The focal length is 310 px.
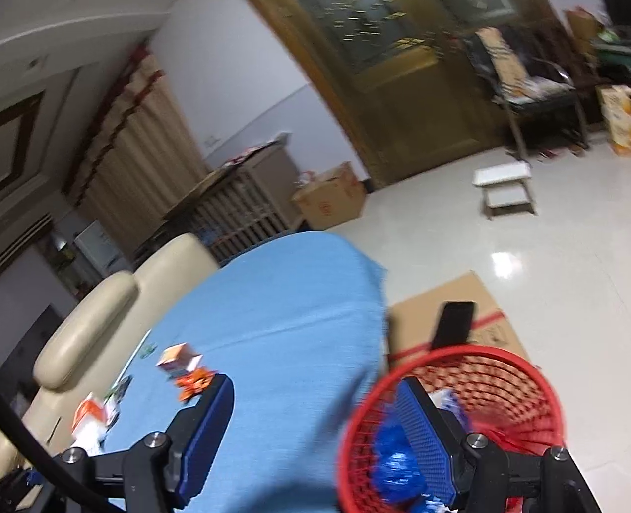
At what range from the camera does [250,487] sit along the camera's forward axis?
0.259 meters

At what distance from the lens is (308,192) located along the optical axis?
2.400m

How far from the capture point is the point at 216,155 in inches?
114.94

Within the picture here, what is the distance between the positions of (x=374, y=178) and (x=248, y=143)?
48.35 inches

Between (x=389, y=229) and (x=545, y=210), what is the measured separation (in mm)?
1015

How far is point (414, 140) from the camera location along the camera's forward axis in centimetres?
238.0

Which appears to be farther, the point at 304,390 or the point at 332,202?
the point at 332,202

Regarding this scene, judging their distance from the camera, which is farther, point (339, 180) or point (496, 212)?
point (339, 180)

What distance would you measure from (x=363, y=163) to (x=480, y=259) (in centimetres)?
159.6

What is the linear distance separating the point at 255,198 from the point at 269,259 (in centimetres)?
158.7

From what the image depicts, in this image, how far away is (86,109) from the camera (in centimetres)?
263.1

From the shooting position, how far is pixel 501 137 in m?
2.081

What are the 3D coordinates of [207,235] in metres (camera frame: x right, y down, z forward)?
(-0.979, -0.207, 2.667)

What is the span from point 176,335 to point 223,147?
8.294 ft

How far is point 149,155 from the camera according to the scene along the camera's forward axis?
3.013 metres

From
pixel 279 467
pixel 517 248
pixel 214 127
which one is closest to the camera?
pixel 279 467

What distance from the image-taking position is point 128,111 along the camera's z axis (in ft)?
8.897

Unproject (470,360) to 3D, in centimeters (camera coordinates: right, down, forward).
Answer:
(19.1, 12.1, 32.4)

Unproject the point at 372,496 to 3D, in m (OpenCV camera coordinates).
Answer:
(0.063, 0.252, 0.246)

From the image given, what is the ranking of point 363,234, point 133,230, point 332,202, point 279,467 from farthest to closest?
point 133,230
point 332,202
point 363,234
point 279,467

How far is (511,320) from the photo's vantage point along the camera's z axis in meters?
0.901

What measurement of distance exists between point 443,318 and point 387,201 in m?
1.939

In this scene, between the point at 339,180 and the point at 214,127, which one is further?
the point at 214,127
